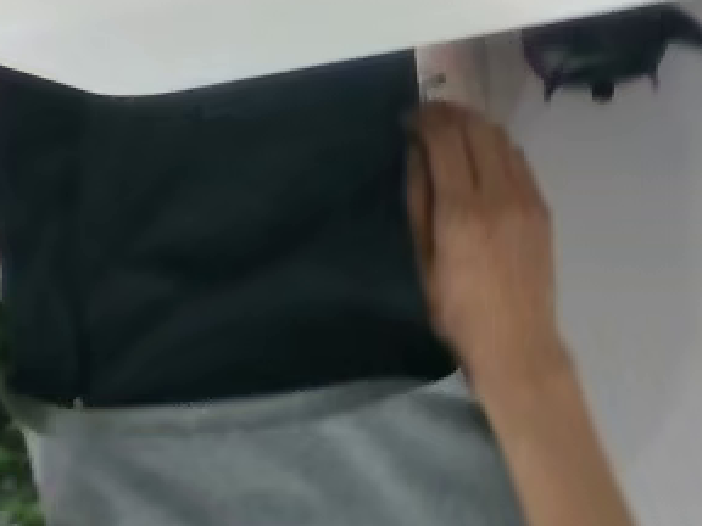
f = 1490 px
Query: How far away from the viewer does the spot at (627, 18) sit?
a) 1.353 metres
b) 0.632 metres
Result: a
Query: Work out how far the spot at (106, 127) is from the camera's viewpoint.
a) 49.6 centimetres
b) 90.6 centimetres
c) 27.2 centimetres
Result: b
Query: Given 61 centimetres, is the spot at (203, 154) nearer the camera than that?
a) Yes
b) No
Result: b
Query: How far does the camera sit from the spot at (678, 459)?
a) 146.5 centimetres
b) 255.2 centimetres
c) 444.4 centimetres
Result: a
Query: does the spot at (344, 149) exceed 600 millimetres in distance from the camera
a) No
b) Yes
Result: b
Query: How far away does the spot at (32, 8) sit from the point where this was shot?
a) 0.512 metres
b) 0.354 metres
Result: a
